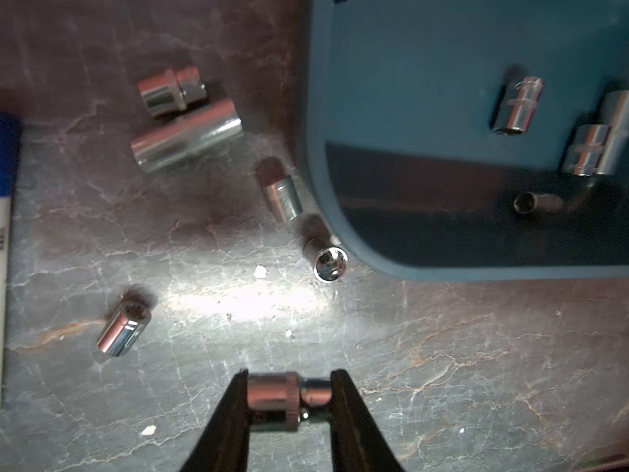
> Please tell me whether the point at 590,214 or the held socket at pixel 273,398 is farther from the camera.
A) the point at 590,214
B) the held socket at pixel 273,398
A
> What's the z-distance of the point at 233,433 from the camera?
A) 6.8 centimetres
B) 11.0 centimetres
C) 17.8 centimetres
A
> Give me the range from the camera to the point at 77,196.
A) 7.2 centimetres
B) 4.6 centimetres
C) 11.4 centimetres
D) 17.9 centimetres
C
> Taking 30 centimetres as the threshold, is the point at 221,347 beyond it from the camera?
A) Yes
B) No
B
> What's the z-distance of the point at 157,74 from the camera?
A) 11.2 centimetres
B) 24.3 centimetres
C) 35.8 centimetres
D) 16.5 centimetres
A
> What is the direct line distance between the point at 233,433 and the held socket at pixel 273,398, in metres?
0.018 metres
